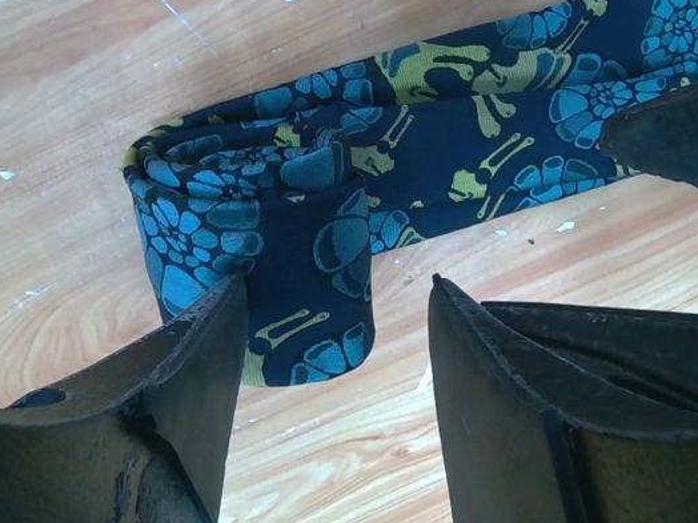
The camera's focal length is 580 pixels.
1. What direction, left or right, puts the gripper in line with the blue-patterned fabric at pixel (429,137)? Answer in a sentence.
From the hand's current position, the blue-patterned fabric at pixel (429,137) is to the right.
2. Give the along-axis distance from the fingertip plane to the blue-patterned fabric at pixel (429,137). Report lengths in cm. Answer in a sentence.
To be level with the blue-patterned fabric at pixel (429,137), the gripper must still advance 5.7 cm.
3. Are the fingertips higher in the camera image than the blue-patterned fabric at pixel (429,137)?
No.
